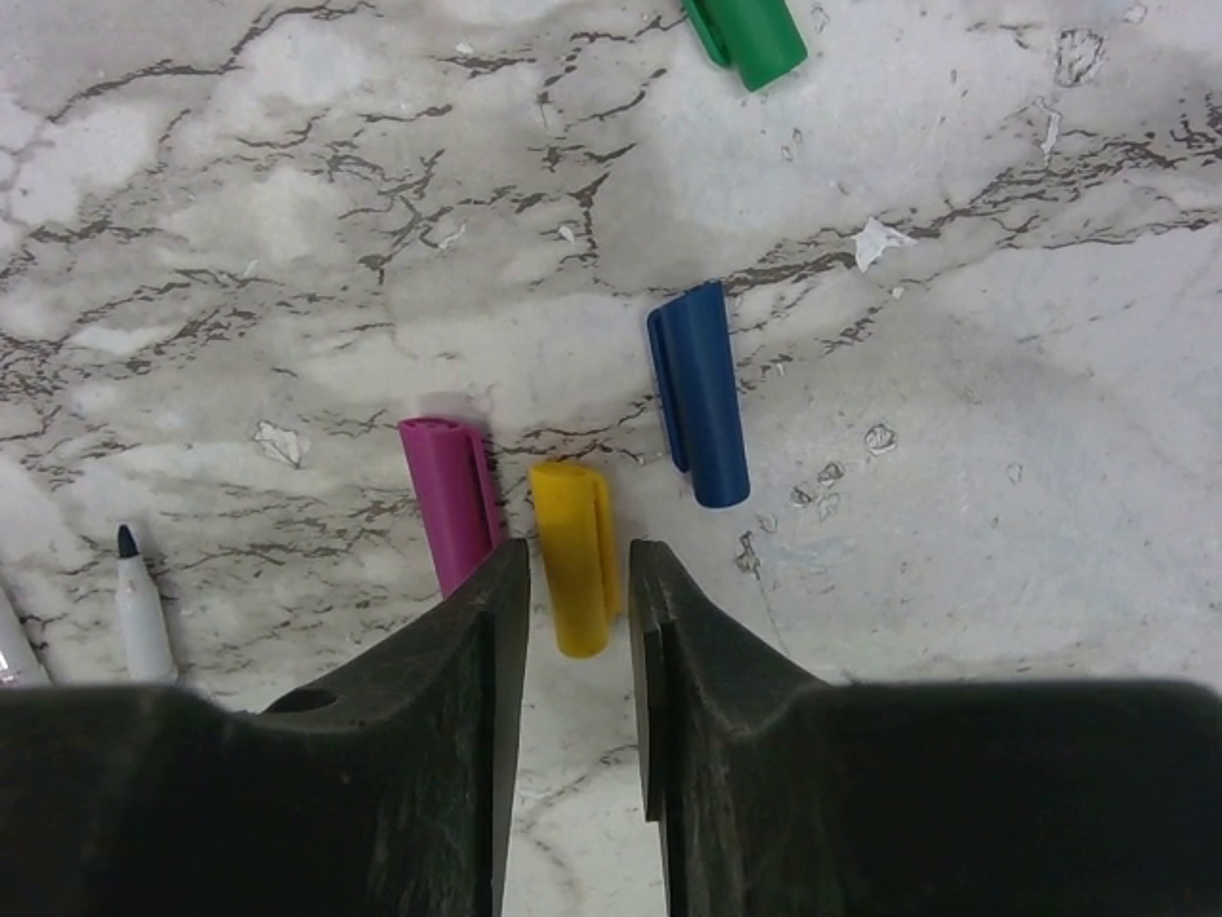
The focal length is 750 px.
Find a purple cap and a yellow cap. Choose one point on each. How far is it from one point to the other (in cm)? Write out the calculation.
Purple cap: at (447, 463), depth ≈ 14.4 cm
Yellow cap: at (569, 491), depth ≈ 14.6 cm
Difference in the image plane ≈ 2.4 cm
Depth difference = 14.6 - 14.4 = 0.2 cm
Straight-line distance = sqrt(difference in the image plane^2 + depth difference^2) = sqrt(2.4^2 + 0.2^2) = 2.4 cm
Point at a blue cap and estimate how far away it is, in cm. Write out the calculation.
Location: (690, 333)
Edges: (683, 297), (715, 507)
Size in pixels = sqrt((715 - 683)^2 + (507 - 297)^2) = 212 px
Physical size ≈ 4.0 cm
Distance = focal length * physical size / size in pixels = 750 * 4.0 / 212 = 14.2 cm
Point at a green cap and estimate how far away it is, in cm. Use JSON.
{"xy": [749, 37], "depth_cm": 11.9}
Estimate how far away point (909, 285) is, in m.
0.139
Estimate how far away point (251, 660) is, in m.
0.172
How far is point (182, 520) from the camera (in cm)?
16.1
